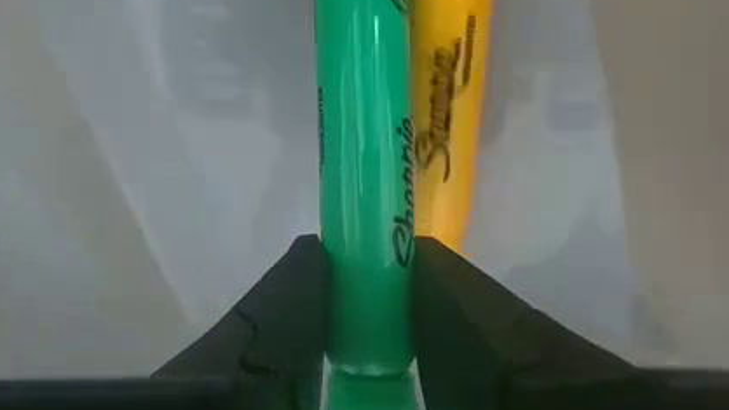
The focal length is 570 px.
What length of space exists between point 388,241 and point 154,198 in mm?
84

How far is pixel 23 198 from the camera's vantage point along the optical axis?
150 millimetres

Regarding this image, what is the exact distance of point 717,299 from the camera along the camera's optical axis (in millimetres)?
161

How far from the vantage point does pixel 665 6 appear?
126mm

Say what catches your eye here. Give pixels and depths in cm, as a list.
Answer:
- green marker (365, 110): 9.0 cm

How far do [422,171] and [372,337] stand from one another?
0.03m

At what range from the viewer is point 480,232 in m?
0.15

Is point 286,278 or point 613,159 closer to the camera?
point 286,278

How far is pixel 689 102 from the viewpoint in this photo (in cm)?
13.6

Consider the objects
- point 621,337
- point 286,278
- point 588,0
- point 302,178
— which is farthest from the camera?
point 621,337

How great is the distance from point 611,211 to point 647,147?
19mm

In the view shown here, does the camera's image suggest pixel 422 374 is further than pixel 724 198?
No

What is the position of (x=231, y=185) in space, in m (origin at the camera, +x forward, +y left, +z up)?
(0.147, 0.036, 0.005)

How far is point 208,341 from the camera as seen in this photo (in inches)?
2.57

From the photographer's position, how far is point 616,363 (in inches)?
2.62

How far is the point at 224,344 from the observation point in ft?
0.21

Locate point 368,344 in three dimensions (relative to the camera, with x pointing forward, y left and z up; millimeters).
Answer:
(92, 0, -22)

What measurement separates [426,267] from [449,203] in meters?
0.02
